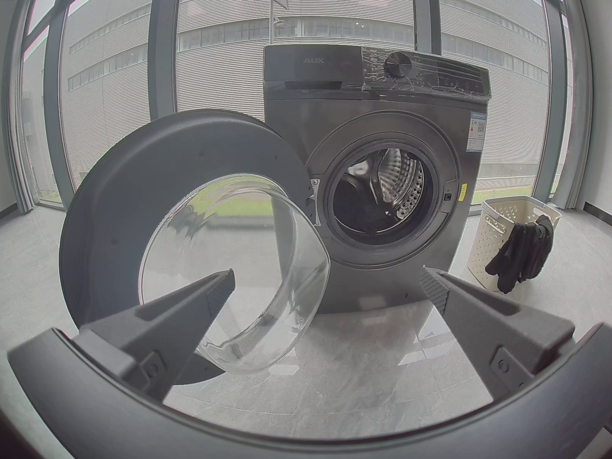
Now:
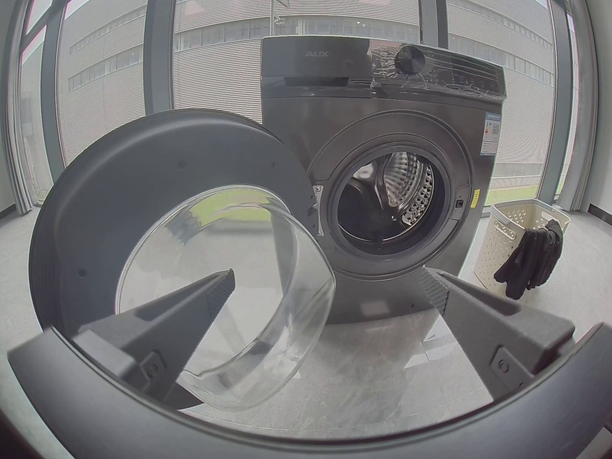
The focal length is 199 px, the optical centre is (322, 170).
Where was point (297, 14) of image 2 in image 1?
[296, 15]
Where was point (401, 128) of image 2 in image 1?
[390, 126]
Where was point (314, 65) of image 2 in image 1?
[311, 70]
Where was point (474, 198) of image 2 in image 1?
[462, 191]
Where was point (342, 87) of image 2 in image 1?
[337, 90]
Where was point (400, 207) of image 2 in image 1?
[394, 202]
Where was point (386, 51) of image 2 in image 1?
[376, 57]
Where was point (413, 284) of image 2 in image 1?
[408, 277]
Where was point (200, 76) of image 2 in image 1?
[203, 78]
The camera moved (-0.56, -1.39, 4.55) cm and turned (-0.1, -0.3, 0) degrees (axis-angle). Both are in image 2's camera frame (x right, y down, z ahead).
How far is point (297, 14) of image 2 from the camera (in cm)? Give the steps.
Match in image 1: (296, 15)
Lens distortion: too large to triangulate
Estimated depth ≈ 87.1 cm
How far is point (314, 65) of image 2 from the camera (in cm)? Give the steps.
Match in image 1: (311, 70)
Lens distortion: too large to triangulate
Estimated depth ≈ 35.1 cm
